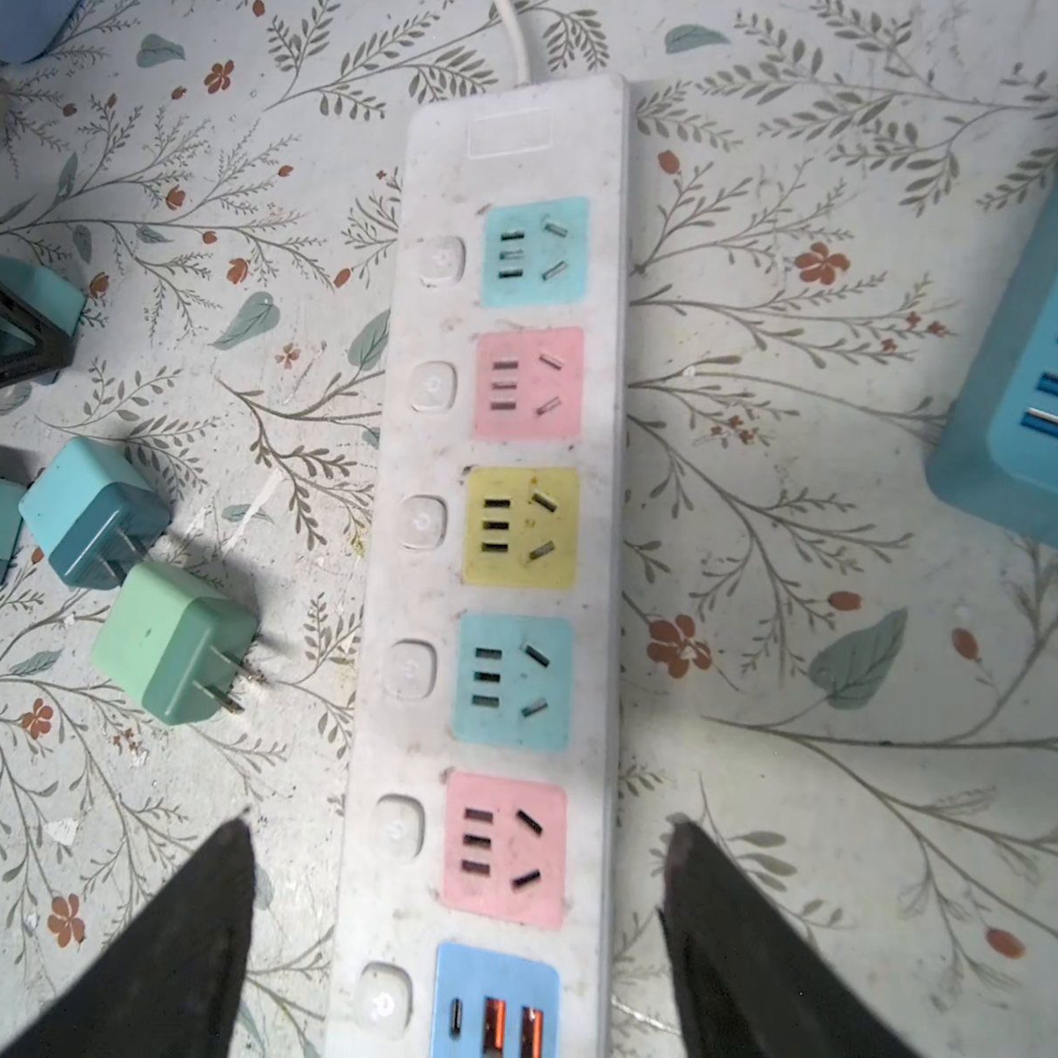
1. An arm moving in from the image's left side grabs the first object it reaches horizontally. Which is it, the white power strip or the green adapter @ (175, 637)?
The green adapter.
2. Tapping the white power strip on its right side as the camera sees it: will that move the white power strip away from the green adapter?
No.
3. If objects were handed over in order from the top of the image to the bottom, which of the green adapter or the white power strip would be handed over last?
The white power strip.
